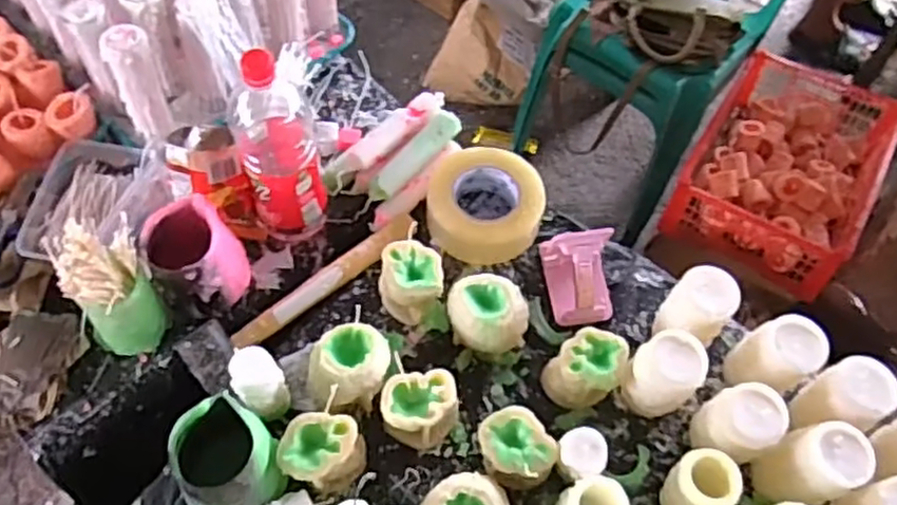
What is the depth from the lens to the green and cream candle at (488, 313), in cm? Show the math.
Opposite edges: (447, 312), (529, 312)
Actual size parallel to the image plane ≈ 8.6 cm
Apparent size = 529 - 447 = 82 px
Focal length ≈ 730 px
Distance from the camera = focal length * actual size / apparent size = 730 * 8.6 / 82 = 76.6 cm
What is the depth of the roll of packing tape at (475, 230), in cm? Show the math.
Opposite edges: (426, 206), (546, 206)
Actual size parallel to the image plane ≈ 14.0 cm
Apparent size = 546 - 426 = 120 px
Distance from the camera = focal length * actual size / apparent size = 730 * 14.0 / 120 = 85.2 cm
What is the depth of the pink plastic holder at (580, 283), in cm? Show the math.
Opposite edges: (574, 232), (574, 326)
Actual size parallel to the image plane ≈ 10.2 cm
Apparent size = 326 - 232 = 94 px
Distance from the camera = focal length * actual size / apparent size = 730 * 10.2 / 94 = 79.2 cm
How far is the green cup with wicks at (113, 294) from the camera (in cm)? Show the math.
Opposite edges: (70, 217), (143, 353)
Actual size parallel to the image plane ≈ 15.4 cm
Apparent size = sqrt((143 - 70)^2 + (353 - 217)^2) = 154 px
Distance from the camera = focal length * actual size / apparent size = 730 * 15.4 / 154 = 73.0 cm
